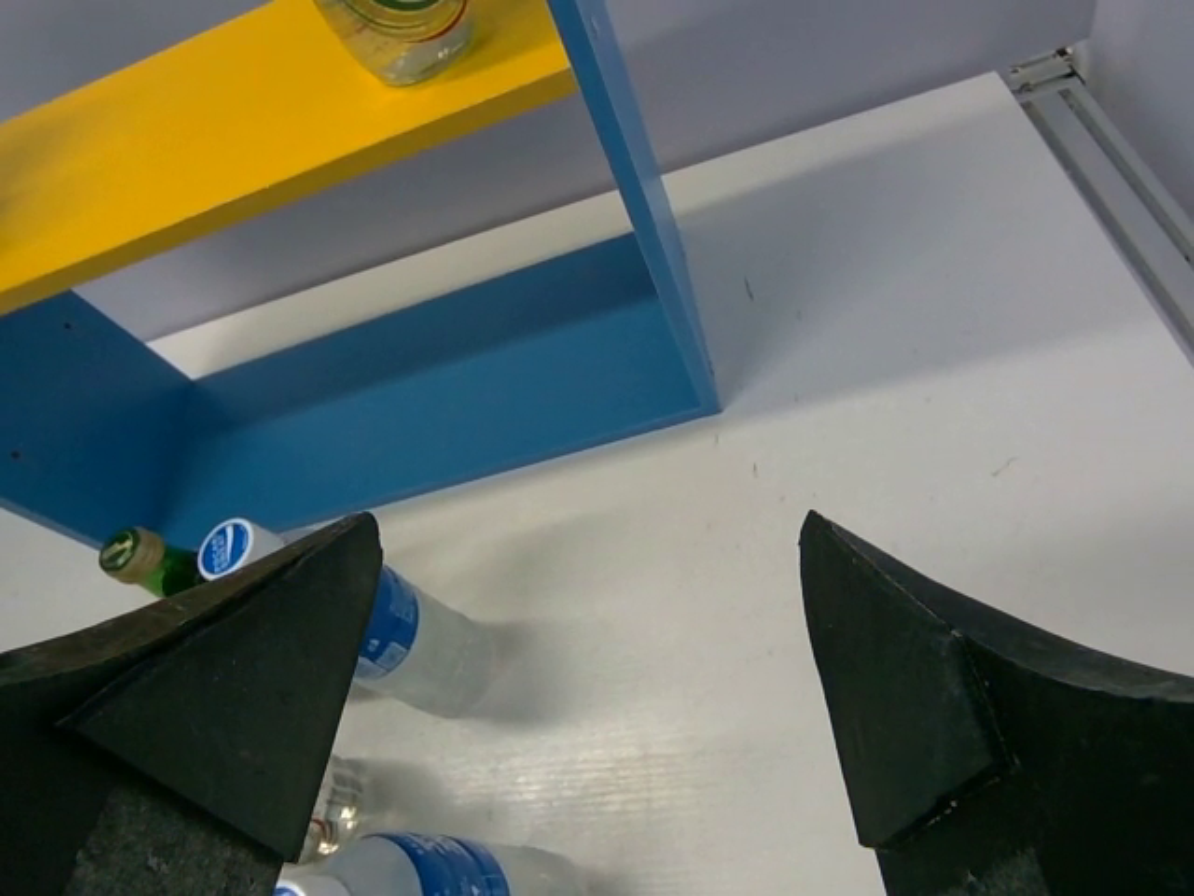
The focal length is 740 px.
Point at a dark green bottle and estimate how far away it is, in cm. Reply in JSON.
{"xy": [135, 555], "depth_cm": 36.8}
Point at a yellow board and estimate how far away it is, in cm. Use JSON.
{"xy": [254, 112], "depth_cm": 37.7}
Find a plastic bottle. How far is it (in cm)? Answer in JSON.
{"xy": [383, 863], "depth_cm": 26.4}
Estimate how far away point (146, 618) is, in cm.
9.1
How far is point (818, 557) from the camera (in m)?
0.135
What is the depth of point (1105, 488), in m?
0.414
